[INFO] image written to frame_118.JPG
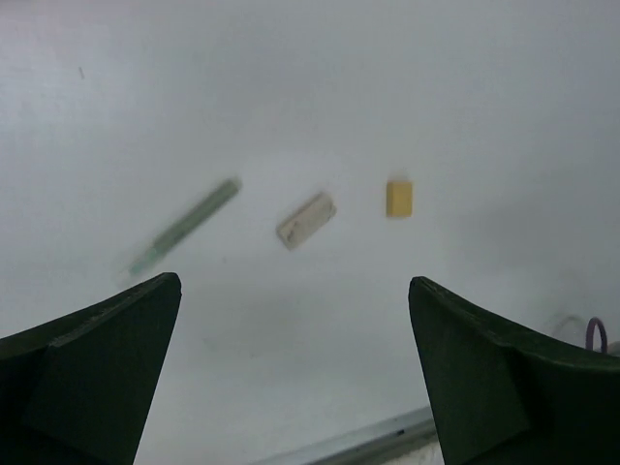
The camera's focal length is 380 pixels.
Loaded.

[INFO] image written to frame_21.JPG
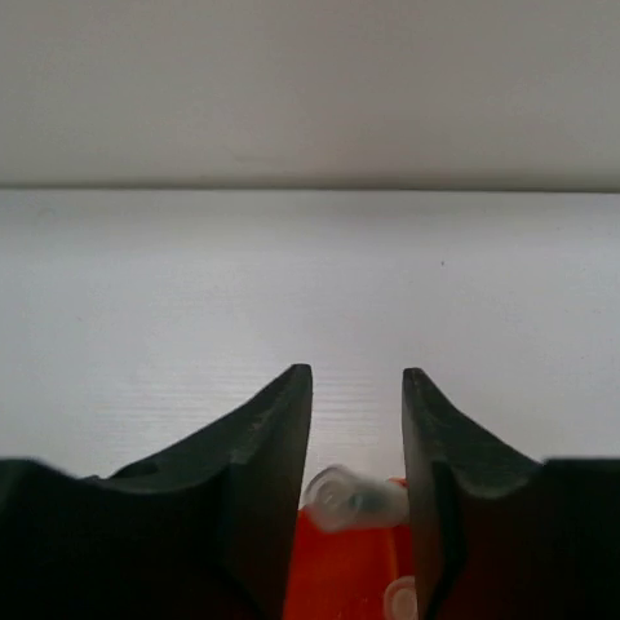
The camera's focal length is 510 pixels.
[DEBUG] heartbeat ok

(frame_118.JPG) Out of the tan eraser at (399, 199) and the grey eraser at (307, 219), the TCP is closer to the grey eraser.
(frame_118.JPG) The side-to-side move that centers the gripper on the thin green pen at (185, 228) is 9.1 centimetres to the left.
